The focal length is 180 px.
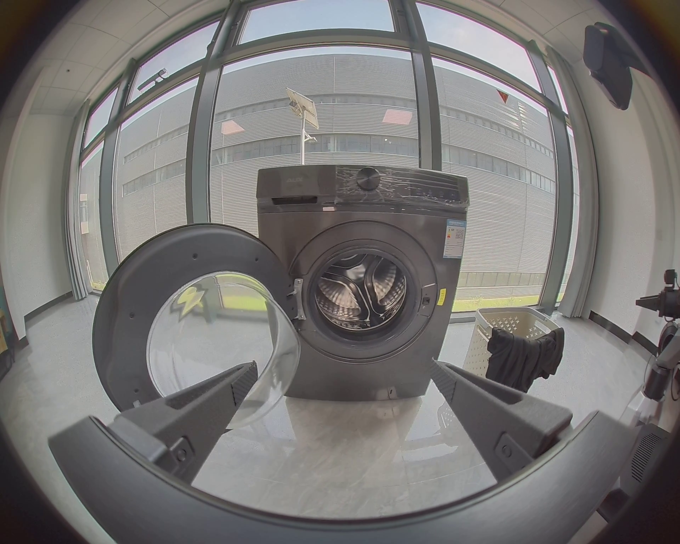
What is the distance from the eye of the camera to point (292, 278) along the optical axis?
20.02 inches

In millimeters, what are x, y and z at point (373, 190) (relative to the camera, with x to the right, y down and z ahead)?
(84, -199, 425)

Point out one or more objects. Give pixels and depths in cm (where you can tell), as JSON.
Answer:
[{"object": "white laundry basket", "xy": [513, 323]}, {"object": "black garment", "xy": [524, 357]}, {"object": "grey washing machine", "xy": [361, 277], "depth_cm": 53.3}]

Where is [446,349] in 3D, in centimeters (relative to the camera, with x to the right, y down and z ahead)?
(62.6, 45.5, 94.2)

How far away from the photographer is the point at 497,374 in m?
0.444

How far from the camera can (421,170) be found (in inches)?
16.47

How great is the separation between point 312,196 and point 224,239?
0.783 ft

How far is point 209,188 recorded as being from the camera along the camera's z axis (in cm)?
104.6

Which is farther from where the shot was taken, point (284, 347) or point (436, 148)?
point (436, 148)

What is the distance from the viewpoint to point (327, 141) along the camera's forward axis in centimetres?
96.6

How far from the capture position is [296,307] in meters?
0.489

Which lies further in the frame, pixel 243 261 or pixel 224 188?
pixel 224 188

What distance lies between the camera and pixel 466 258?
1.150m

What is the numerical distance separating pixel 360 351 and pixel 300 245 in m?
0.381

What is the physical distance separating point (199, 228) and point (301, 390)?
655 millimetres

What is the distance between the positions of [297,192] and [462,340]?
4.046 ft

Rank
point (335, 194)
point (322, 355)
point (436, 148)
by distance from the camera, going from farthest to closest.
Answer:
1. point (436, 148)
2. point (322, 355)
3. point (335, 194)

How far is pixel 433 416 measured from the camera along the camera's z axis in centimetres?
55.0
